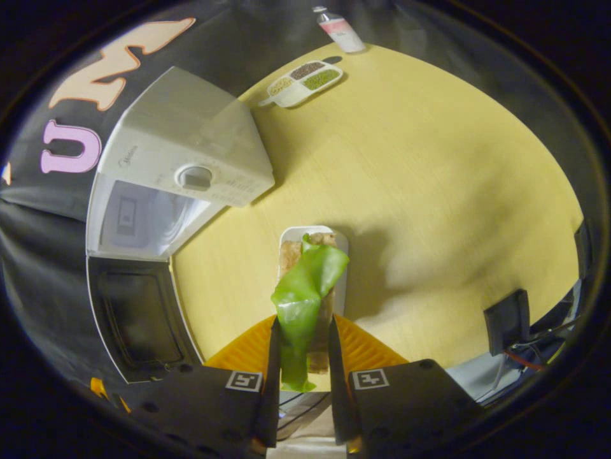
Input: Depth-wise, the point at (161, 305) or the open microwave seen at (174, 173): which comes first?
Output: open microwave seen at (174, 173)
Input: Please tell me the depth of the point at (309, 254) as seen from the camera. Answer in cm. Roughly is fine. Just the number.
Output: 12
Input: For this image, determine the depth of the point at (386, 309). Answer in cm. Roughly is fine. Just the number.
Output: 21
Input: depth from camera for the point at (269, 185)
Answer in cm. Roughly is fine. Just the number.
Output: 29
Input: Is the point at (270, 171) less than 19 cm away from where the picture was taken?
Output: No.
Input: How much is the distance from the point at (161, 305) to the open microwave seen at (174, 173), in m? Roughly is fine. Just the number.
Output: 0.40
